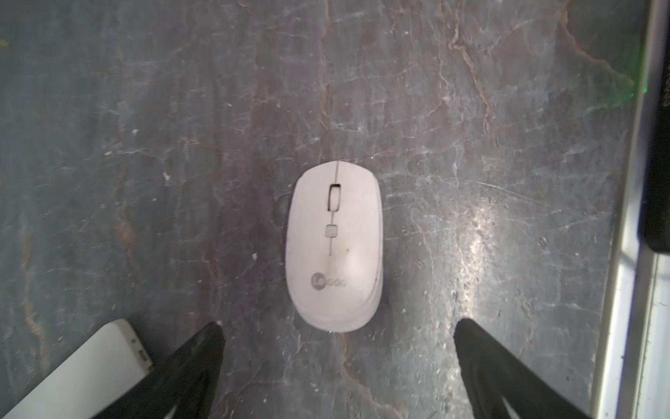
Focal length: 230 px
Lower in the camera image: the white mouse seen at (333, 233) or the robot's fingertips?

The robot's fingertips.

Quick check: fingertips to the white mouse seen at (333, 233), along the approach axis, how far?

Roughly 2.0 in.

